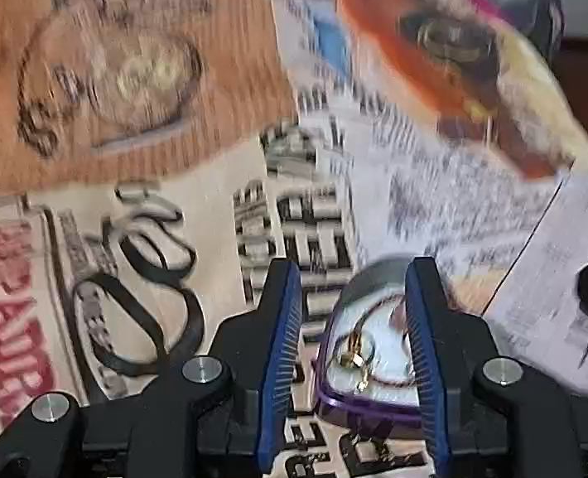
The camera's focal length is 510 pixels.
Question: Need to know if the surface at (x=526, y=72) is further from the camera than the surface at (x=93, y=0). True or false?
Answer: True

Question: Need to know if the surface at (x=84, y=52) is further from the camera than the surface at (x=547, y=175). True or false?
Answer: True

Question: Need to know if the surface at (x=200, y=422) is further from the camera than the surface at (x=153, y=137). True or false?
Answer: False

